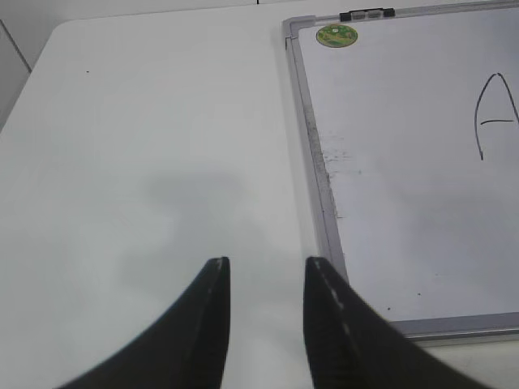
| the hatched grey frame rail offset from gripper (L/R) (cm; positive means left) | -16.7 |
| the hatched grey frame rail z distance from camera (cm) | 29.4 |
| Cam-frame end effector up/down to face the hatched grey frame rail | down |
